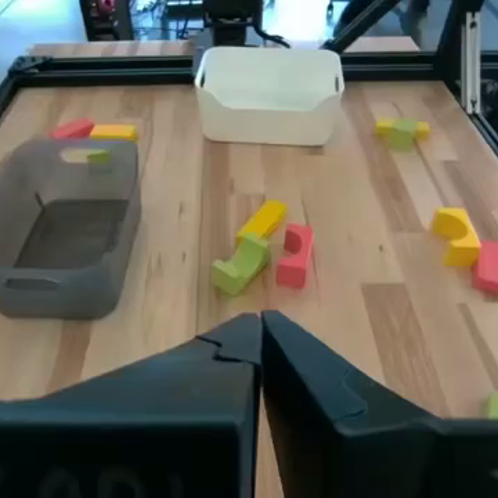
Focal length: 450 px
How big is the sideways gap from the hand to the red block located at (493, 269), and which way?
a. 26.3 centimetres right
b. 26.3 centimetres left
a.
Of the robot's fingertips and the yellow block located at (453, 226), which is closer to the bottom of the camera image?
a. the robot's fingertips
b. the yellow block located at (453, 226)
a.
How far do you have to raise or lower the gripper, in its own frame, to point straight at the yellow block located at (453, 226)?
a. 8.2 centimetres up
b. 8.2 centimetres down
b.
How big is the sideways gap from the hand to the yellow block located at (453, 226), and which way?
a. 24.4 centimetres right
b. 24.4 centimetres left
a.
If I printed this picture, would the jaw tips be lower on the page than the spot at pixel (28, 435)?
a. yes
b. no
b.
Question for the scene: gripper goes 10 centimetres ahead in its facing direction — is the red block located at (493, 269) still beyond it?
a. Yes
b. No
a.
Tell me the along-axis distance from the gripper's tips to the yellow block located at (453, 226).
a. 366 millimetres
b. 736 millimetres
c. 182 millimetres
a.
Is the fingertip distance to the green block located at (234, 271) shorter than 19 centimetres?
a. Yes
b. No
b.
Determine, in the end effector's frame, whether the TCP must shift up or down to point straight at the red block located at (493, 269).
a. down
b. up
a.
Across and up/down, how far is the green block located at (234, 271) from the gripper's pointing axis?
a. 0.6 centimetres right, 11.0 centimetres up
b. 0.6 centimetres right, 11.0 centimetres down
b.
